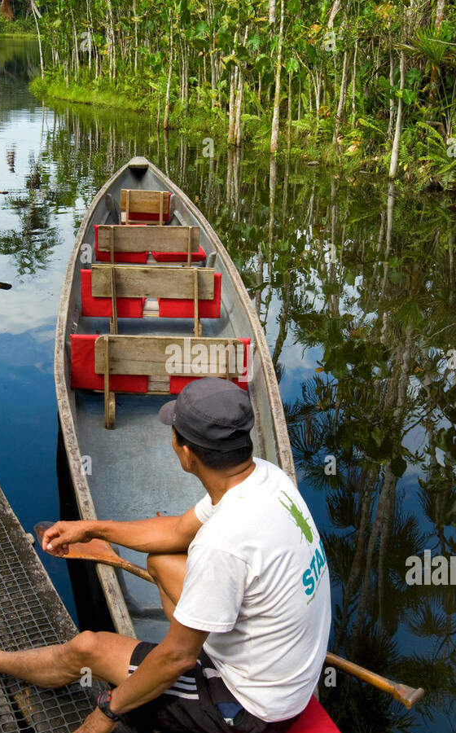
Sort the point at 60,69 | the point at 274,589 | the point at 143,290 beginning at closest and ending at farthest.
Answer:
the point at 274,589 < the point at 143,290 < the point at 60,69

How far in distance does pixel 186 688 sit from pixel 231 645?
1.05ft

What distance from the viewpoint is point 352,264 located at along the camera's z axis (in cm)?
1257

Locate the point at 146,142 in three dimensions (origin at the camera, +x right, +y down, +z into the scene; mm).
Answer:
(-2776, -7652, 27074)

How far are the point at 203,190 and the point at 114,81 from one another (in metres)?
22.8

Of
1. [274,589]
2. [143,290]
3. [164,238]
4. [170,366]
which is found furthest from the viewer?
[164,238]

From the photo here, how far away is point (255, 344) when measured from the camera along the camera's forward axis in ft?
20.9

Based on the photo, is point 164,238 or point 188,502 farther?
point 164,238

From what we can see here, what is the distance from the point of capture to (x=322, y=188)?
752 inches

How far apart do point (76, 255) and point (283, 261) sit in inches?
207

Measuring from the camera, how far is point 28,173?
1960 cm

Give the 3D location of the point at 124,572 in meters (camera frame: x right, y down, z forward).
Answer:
(-0.57, 1.13, 4.23)

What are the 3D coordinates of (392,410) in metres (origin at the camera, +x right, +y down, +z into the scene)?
(1.56, 0.42, 7.44)

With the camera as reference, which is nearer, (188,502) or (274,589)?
(274,589)

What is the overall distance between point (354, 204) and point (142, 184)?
5.46 meters

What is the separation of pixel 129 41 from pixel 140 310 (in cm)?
3499

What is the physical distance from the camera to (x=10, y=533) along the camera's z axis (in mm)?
4440

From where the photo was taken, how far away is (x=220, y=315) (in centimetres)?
814

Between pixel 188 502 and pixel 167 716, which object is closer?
pixel 167 716

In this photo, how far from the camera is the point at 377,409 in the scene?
749 centimetres

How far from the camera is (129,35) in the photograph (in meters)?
38.4

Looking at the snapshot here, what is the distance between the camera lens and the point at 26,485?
6.10 metres

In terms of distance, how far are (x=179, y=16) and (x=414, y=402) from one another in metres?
23.3
